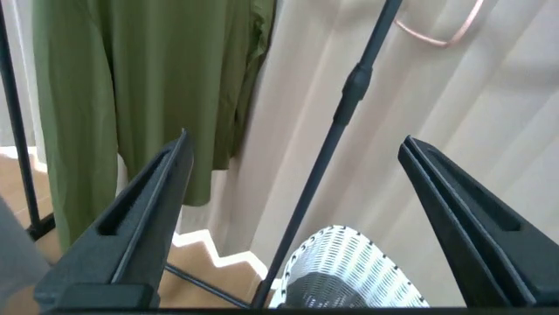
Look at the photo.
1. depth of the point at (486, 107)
59.7 centimeters
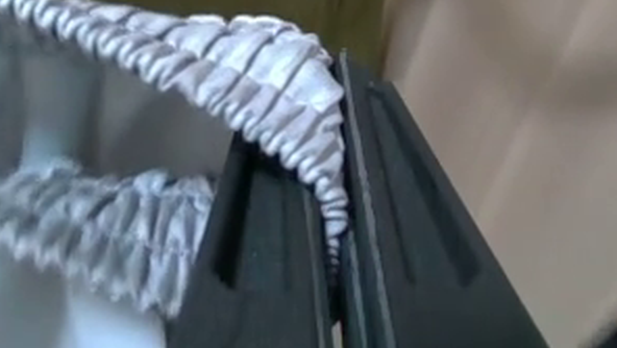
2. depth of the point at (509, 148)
55.9 centimeters
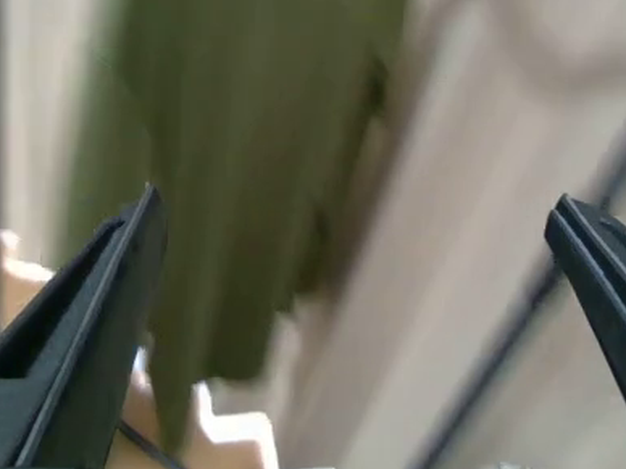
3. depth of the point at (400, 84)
60.6 centimeters
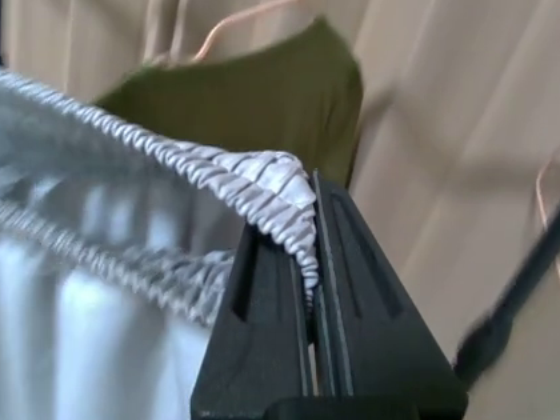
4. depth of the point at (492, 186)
53.2 centimeters
